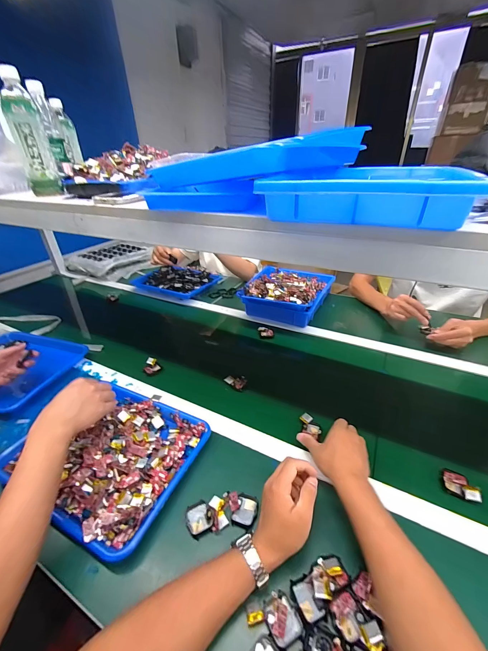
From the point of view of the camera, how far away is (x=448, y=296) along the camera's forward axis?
3.086 ft

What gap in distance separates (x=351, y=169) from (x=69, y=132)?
0.800 meters

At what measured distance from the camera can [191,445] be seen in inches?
20.99

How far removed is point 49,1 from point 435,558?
224.8 centimetres

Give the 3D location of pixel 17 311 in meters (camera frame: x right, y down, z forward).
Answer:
(-1.030, -0.064, 1.258)

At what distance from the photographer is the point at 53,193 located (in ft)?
2.012

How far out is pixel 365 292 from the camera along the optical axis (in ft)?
3.303

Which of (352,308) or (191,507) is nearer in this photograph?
(191,507)

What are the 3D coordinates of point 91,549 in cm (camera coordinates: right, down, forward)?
(-21.4, 31.2, 38.7)

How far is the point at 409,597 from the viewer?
11.01 inches

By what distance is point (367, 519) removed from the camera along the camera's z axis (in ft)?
1.144

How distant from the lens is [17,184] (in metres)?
0.676

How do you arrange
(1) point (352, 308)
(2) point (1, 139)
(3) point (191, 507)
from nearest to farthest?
(3) point (191, 507)
(2) point (1, 139)
(1) point (352, 308)

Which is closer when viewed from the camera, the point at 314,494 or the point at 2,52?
the point at 314,494

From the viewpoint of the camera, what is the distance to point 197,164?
1.430 ft

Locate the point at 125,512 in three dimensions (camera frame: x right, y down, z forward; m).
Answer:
(-0.179, 0.281, 0.416)

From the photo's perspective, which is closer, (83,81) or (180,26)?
(83,81)

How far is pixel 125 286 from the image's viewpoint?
1185mm

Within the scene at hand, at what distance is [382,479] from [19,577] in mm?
535

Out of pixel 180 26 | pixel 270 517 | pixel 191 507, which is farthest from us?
pixel 180 26

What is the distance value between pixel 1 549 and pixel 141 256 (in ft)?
4.018

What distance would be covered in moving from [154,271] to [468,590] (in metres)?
1.235

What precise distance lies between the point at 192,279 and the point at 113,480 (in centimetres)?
80.5
